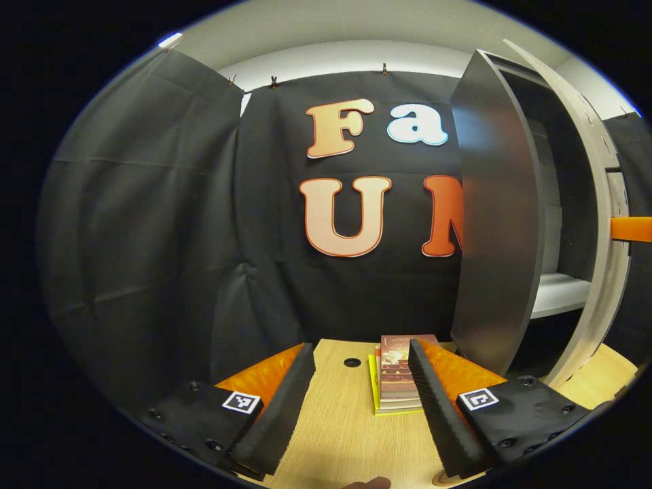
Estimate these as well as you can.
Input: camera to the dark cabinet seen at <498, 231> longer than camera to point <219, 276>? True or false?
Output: False.
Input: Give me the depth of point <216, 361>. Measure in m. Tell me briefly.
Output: Point <216, 361> appears at a camera distance of 0.650 m.
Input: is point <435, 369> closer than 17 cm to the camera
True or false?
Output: True.
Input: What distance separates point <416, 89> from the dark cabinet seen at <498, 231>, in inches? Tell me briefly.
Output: distance from point <416, 89> to the dark cabinet seen at <498, 231> is roughly 33.8 in
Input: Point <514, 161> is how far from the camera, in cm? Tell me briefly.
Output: Point <514, 161> appears at a camera distance of 23.9 cm.
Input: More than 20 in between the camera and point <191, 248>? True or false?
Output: True.
